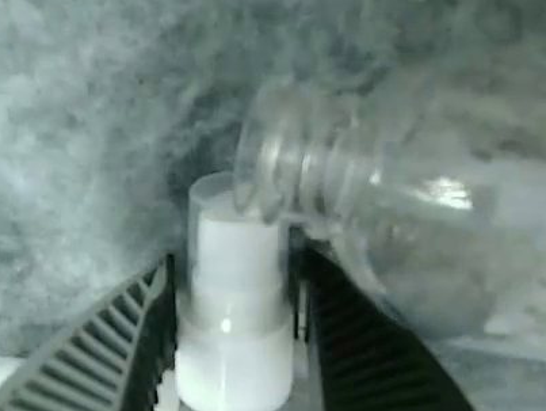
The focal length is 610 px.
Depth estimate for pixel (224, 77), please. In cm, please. 11.0
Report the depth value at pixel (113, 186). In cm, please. 12.0
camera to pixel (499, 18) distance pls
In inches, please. 4.1
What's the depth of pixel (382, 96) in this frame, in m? 0.110
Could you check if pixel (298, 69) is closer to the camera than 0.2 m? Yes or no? yes
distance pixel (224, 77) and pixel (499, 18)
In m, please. 0.047
